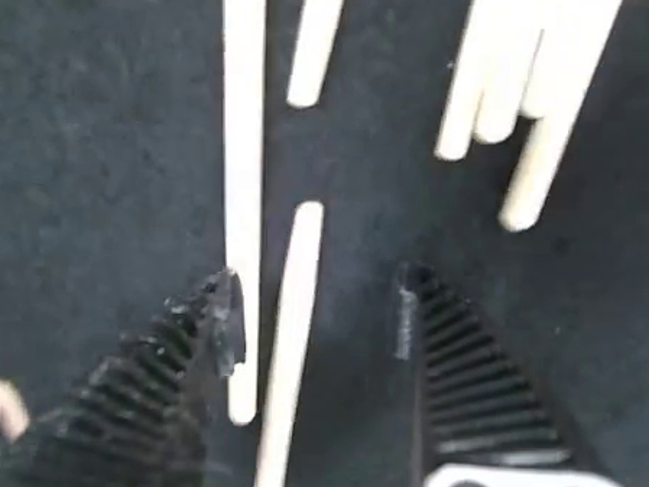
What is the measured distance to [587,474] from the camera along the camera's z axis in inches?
3.26

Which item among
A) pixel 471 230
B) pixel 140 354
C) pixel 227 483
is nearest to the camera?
pixel 140 354

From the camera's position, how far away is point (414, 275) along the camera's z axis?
0.411 feet

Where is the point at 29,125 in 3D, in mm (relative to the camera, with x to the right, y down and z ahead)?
(-51, -20, 110)

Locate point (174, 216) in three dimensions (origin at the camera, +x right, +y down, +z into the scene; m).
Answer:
(-0.028, -0.005, 0.121)

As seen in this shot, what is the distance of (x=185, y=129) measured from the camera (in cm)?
11.3

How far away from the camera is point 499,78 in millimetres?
109

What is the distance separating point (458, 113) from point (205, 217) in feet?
0.162

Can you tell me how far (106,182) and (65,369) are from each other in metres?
0.044

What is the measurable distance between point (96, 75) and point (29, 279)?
0.143ft

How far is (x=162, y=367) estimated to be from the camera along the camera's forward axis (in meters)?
0.102

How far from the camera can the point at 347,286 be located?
131 mm

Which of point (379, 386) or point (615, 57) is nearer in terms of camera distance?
point (615, 57)

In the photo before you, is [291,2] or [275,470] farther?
[275,470]

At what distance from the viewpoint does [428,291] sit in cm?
11.9

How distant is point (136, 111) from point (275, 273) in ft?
0.134

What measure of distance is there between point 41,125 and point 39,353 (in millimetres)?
50

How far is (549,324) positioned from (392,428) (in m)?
0.041

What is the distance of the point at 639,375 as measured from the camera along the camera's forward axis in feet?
0.478

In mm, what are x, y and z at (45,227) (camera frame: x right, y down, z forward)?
(-52, -3, 120)

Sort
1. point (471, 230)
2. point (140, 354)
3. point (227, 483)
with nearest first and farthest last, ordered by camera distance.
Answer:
point (140, 354) → point (471, 230) → point (227, 483)

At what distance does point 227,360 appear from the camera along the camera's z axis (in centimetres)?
11.9

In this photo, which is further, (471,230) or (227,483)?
(227,483)
